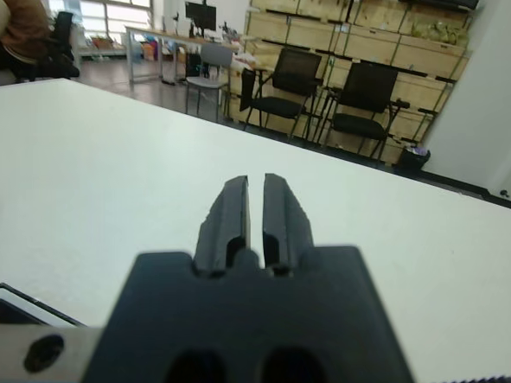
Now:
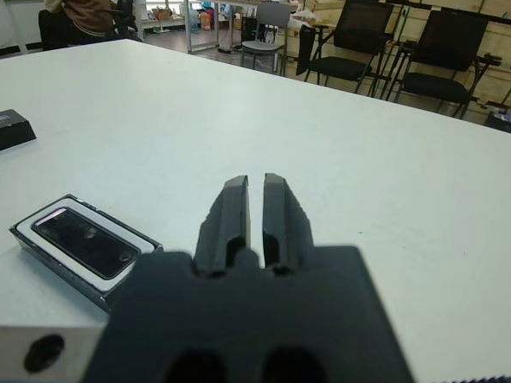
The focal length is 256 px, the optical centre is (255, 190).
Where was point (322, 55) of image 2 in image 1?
[263, 95]
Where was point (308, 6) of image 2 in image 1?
[248, 50]
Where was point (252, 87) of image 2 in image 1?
[198, 136]
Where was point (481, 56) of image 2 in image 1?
[393, 101]
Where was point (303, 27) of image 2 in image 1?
[245, 69]
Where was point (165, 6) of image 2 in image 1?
[105, 35]
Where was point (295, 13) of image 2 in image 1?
[237, 55]
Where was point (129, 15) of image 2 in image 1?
[64, 45]
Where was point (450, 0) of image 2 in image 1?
[367, 54]
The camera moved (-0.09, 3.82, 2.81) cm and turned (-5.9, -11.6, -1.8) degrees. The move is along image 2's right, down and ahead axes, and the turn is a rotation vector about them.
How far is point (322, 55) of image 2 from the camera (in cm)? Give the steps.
Match in image 1: (263, 95)
Lens distortion: small
Without the rotation = (263, 95) rotated by (5.9, 11.6, 1.8) degrees = (321, 61)
Parallax in y = 61 - 55 = 6 px, too small to triangulate
Estimated depth ≈ 254.6 cm
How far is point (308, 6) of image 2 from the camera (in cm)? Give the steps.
Match in image 1: (248, 50)
Lens distortion: small
Without the rotation = (248, 50) rotated by (5.9, 11.6, 1.8) degrees = (307, 11)
Parallax in y = 11 - 6 = 5 px, too small to triangulate
Estimated depth ≈ 285.6 cm
